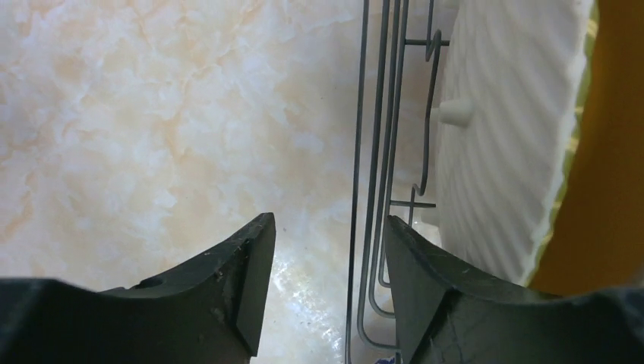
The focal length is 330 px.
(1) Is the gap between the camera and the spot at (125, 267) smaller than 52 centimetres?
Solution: Yep.
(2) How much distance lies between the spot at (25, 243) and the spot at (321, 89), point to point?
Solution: 30.2 centimetres.
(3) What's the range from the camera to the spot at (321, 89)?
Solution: 24.8 centimetres.
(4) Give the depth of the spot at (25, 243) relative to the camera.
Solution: 29.5 centimetres.
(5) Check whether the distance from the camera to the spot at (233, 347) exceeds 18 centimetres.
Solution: Nope.
